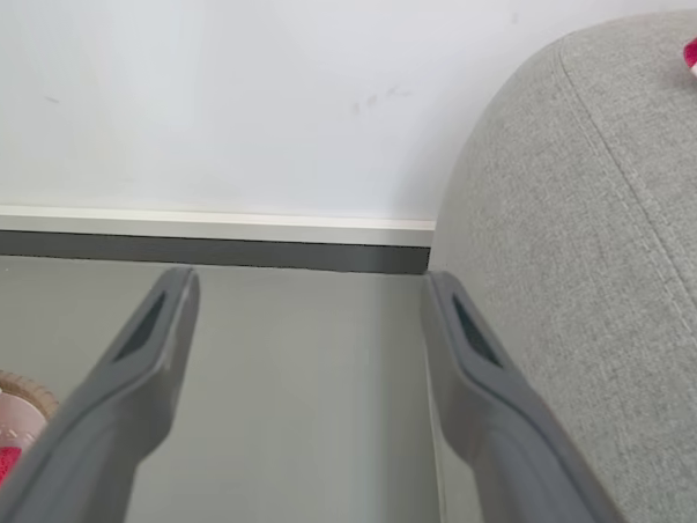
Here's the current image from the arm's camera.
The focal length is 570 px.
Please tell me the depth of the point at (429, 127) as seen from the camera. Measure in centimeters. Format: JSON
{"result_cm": 51.2}

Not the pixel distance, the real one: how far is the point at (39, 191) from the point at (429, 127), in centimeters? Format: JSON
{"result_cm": 40.0}

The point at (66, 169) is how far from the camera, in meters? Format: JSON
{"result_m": 0.545}

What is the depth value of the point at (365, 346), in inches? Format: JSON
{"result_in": 22.0}

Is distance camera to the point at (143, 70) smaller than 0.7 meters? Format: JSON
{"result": true}

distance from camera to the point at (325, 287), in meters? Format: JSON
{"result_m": 0.609}

